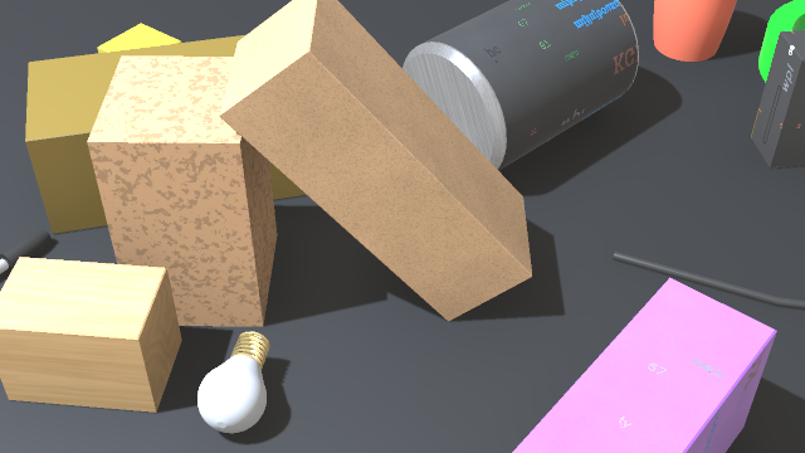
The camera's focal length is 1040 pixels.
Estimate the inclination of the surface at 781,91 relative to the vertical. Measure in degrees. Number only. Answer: 0
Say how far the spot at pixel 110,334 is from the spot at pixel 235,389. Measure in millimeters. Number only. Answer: 52
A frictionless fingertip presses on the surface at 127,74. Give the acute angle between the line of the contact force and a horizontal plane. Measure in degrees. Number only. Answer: 90
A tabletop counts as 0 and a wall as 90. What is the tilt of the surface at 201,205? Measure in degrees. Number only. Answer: 90
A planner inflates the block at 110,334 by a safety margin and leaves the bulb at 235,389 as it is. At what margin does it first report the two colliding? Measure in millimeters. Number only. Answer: 19
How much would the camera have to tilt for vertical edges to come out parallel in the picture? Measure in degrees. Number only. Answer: 41
